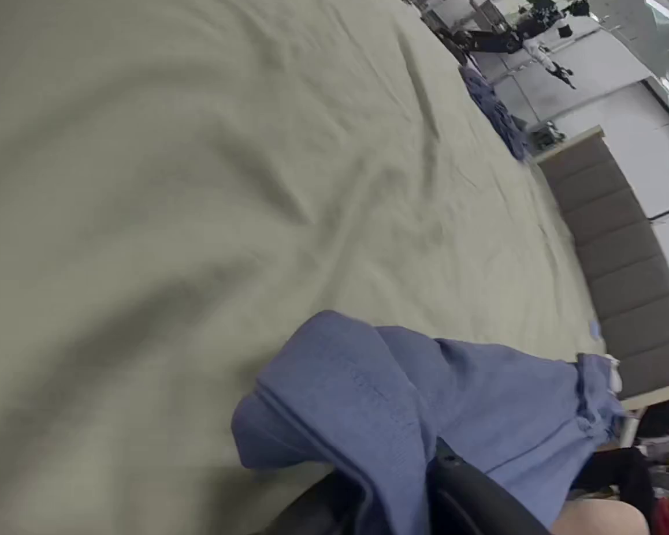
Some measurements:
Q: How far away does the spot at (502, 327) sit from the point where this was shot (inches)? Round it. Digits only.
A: 11
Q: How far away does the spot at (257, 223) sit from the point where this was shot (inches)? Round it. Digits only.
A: 6
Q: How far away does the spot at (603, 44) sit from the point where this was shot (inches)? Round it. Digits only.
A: 80
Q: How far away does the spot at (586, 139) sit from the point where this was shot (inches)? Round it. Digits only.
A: 44
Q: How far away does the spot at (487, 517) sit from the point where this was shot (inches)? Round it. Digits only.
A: 2
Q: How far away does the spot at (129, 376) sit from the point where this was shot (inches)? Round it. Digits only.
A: 4
